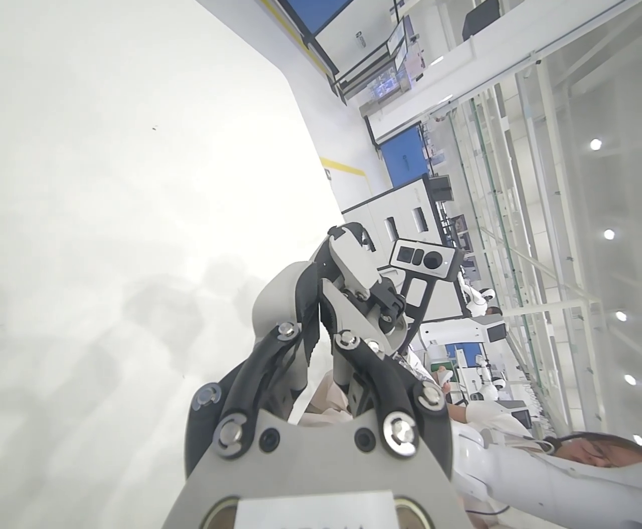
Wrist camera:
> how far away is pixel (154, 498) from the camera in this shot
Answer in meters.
0.153 m.
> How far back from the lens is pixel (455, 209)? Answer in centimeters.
415.3 cm.
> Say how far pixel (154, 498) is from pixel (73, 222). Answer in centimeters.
20.3 cm.
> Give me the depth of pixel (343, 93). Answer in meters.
2.932 m.
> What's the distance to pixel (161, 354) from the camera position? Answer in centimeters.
18.4 cm.
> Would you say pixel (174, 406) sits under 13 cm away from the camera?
No.
